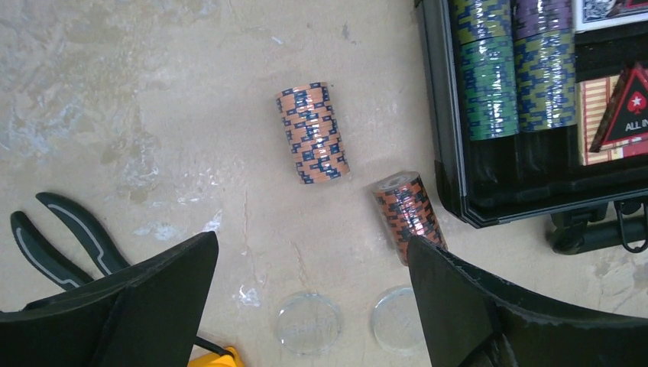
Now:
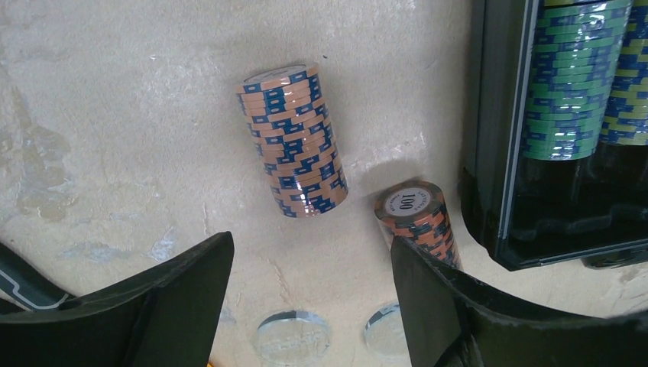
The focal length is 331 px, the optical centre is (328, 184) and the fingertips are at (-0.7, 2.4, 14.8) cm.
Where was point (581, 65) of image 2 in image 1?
[489, 74]
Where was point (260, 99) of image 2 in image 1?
[292, 98]
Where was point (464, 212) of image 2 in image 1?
[440, 193]
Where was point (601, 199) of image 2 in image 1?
[540, 181]
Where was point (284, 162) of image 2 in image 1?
[305, 140]
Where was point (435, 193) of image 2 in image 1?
[413, 174]
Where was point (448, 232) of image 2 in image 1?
[427, 202]
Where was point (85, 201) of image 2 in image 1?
[162, 187]
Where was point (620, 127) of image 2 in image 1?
[533, 118]
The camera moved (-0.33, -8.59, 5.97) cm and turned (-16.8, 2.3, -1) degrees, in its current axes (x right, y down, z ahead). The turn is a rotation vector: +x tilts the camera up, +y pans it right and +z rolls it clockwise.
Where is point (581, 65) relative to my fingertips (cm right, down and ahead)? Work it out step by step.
Same point in image 1: (489, 74)
Lens distortion: small
With the camera's turn undone = (489, 74) rotated by (16.8, -2.3, 1) degrees = (500, -42)
Shift in y = -42 - 65 = -107 px
Pixels from centre = -42 - 184 = -226 px
Depth = (focal length * move down - pixels from centre * move ahead) / shift = (331 * (-8.59) - (-226) * 5.97) / (-107) = (-2843.29 - (-1349.22)) / (-107) = -1494.07 / (-107) = 14.0 cm
Right of the camera: about 10.9 cm
Down from the camera: about -5.1 cm
From the fingertips = (right, down, depth) - fingertips = (10.9, -5.1, 14.0) - (-0.7, 2.4, 14.8) = (11.6, -7.5, -0.8) cm
Between the fingers? no
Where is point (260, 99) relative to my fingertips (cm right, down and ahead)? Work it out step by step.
Same point in image 1: (292, 98)
Lens distortion: small
With the camera's turn undone = (292, 98) rotated by (16.8, -2.3, 1) degrees = (275, -20)
Shift in y = -20 - 99 = -119 px
Pixels from centre = -20 - 184 = -204 px
Depth = (focal length * move down - pixels from centre * move ahead) / shift = (331 * (-8.59) - (-204) * 5.97) / (-119) = (-2843.29 - (-1217.88)) / (-119) = -1625.41 / (-119) = 13.7 cm
Right of the camera = (x - centre x) * depth / focal length = (260 - 328) * 13.7 / 331 = -2.8 cm
Down from the camera = (y - centre y) * depth / focal length = (99 - 184) * 13.7 / 331 = -3.5 cm
From the fingertips = (right, down, depth) - fingertips = (-2.8, -3.5, 13.7) - (-0.7, 2.4, 14.8) = (-2.1, -5.9, -1.1) cm
Between the fingers? no
